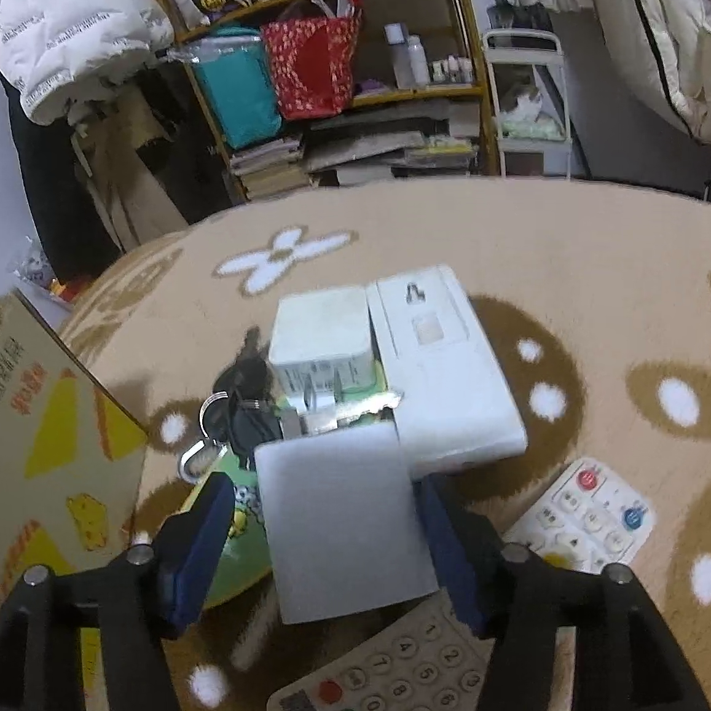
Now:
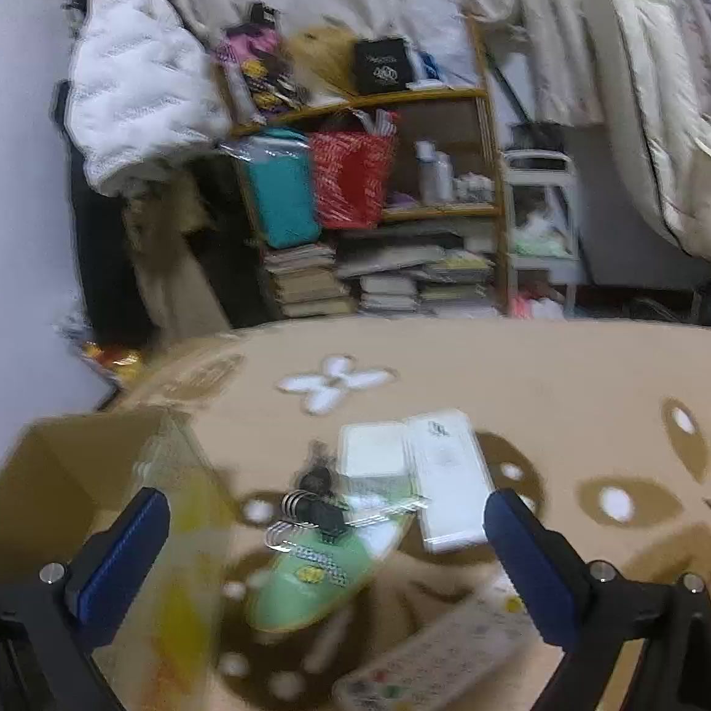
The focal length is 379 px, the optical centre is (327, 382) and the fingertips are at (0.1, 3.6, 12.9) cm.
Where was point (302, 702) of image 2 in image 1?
[227, 710]
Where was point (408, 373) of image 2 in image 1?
[374, 234]
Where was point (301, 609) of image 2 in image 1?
[217, 575]
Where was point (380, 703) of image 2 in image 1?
out of view
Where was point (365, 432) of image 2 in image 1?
[308, 301]
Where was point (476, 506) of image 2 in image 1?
[477, 402]
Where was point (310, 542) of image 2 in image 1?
[230, 471]
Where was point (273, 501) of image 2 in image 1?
[189, 412]
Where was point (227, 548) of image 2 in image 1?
[130, 485]
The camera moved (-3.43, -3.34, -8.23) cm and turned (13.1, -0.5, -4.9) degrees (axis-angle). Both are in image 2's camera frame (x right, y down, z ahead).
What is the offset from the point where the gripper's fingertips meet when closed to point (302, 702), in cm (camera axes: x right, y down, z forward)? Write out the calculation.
Same point in image 1: (227, 710)
Lens distortion: noticeable, but triangulation still works here
Without the rotation = (227, 710) rotated by (-13.1, 0.5, 4.9) degrees = (163, 887)
Parallax in y = 887 - 702 = 185 px
Pixels from centre = 887 - 382 = 505 px
Depth = (focal length × move down - pixels from centre × move ahead) / parallax = (379 × (-3.34) - 505 × (-8.23)) / 185 = (-1265.86 - (-4156.15)) / 185 = 2890.29 / 185 = 15.6 cm
Right of the camera ≈ -1.4 cm
Down from the camera ≈ 18.0 cm
From the fingertips = (right, down, depth) - fingertips = (-1.4, 18.0, 15.6) - (0.1, 3.6, 12.9) = (-1.5, 14.4, 2.7) cm
Between the fingers? no
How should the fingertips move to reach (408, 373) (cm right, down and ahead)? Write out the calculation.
Same point in image 1: (374, 234)
Lens distortion: too large to triangulate
Estimated depth ≈ 35.9 cm
Right of the camera = (x - centre x) × depth / focal length = (408 - 327) × 35.9 / 379 = 7.7 cm
Down from the camera = (y - centre y) × depth / focal length = (373 - 382) × 35.9 / 379 = -0.9 cm
From the fingertips = (right, down, depth) - fingertips = (7.7, -0.9, 35.9) - (0.1, 3.6, 12.9) = (7.6, -4.5, 23.0) cm
Between the fingers? no
